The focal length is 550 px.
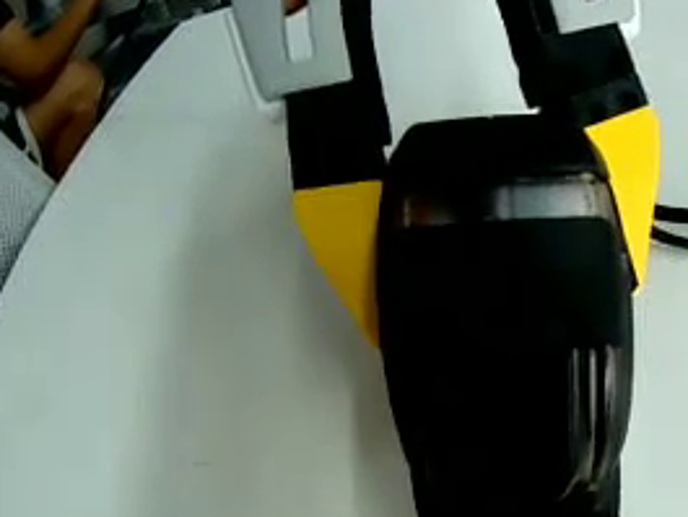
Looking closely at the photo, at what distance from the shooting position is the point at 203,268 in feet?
0.714

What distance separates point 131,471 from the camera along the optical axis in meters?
0.163

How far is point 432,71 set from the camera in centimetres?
28.7

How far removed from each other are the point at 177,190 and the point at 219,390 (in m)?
0.123

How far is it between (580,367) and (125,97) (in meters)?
0.393

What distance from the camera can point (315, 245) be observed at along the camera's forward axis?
0.124m

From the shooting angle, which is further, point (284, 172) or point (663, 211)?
point (284, 172)

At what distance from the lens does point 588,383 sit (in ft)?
0.252

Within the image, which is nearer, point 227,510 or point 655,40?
point 227,510

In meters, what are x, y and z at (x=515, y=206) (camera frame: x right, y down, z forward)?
(0.027, -0.008, 0.084)

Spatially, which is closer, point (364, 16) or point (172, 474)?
point (364, 16)

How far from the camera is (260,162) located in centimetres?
26.1

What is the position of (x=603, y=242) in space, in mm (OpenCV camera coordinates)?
(40, -3, 79)

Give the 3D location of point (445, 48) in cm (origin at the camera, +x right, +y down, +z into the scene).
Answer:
(5.2, -12.5, 30.7)

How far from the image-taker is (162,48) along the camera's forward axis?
1.447 feet

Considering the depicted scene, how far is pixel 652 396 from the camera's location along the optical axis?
13.3 cm

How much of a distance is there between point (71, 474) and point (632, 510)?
18.1 cm

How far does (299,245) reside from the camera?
8.34 inches

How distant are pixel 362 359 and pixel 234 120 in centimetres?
18.2

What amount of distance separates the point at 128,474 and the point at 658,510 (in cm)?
16.0

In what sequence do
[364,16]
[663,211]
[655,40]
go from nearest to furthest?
[364,16], [663,211], [655,40]

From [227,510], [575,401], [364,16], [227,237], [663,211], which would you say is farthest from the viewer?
[227,237]

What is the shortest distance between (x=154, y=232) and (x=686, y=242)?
0.222 metres
